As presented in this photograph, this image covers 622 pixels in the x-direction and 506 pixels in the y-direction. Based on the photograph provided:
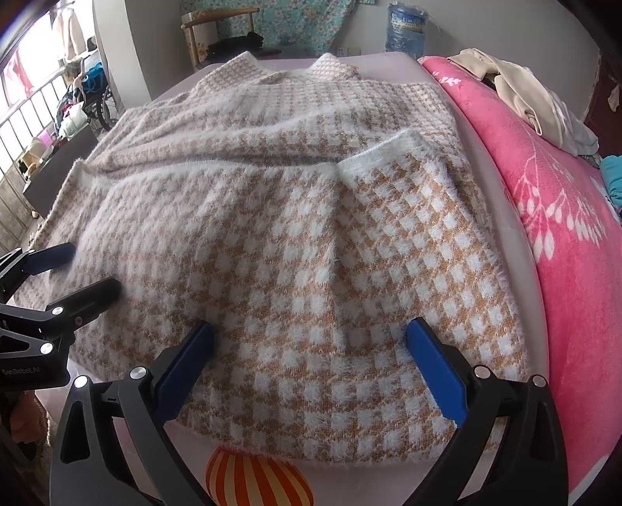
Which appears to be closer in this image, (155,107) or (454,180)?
(454,180)

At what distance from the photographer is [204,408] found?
8.3cm

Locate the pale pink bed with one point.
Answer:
(518, 272)

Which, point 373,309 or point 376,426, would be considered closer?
point 376,426

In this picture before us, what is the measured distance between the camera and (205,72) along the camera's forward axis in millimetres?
440

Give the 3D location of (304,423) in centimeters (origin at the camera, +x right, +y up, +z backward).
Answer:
(-0.2, -7.1, -8.2)

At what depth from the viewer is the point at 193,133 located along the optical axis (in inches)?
6.63

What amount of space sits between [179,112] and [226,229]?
216mm

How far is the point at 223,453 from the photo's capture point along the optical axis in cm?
8.7

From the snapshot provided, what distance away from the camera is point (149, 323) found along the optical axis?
98 millimetres

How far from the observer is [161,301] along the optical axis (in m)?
0.102

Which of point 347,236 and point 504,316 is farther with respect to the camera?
point 347,236

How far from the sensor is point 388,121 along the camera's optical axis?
18.1 cm

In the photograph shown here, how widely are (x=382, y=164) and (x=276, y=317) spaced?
11.0 centimetres

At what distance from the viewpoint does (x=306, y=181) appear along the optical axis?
14.4 cm

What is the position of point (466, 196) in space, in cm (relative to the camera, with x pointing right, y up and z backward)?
(10.8, 3.9, -13.8)

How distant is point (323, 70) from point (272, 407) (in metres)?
0.399

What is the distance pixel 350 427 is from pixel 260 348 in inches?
2.10
